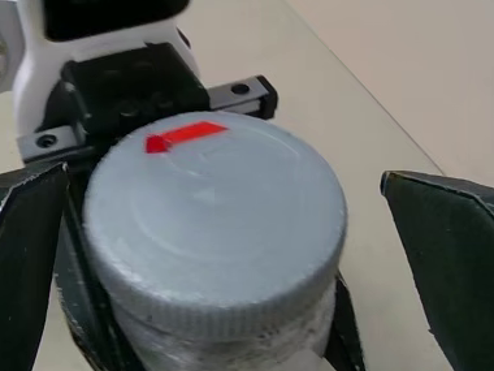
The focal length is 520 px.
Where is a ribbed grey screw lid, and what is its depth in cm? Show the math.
Position in the image: (215, 233)
Edges: (86, 227), (345, 227)
Size in the image = 345 − 86 = 259 px
Physical size ≈ 4.6 cm
Depth = focal length × physical size / size in the image = 520 × 4.6 / 259 = 9.2 cm
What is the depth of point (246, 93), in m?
0.160
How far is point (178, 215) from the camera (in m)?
0.093
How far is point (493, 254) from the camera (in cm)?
7.1
